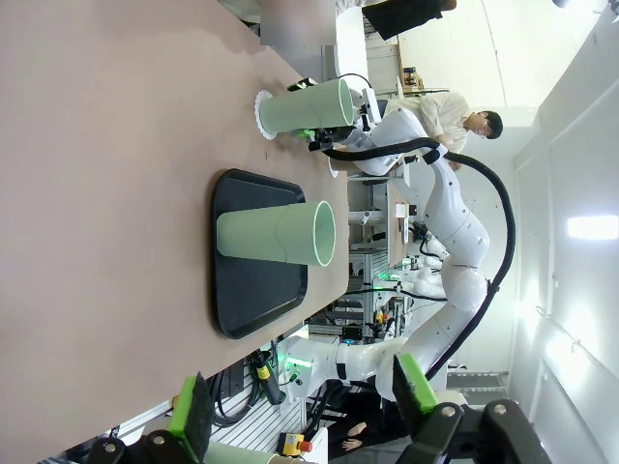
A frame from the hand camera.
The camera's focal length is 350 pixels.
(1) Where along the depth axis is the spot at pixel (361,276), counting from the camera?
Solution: About 87.7 in from the camera.
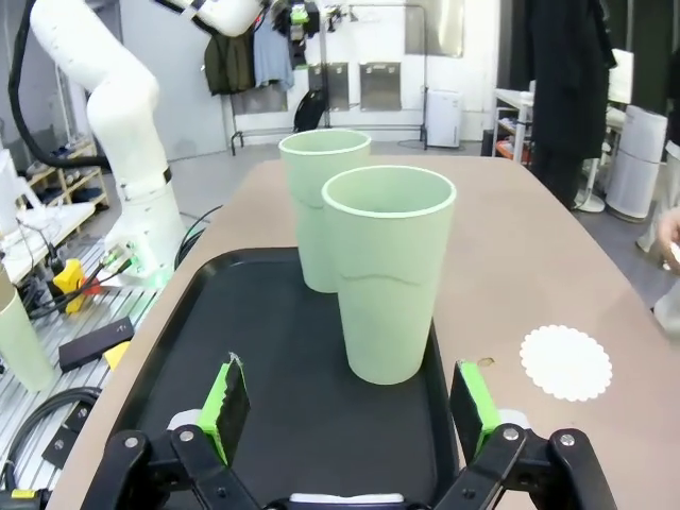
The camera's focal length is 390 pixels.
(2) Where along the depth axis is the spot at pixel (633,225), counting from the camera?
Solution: About 91.8 in from the camera.
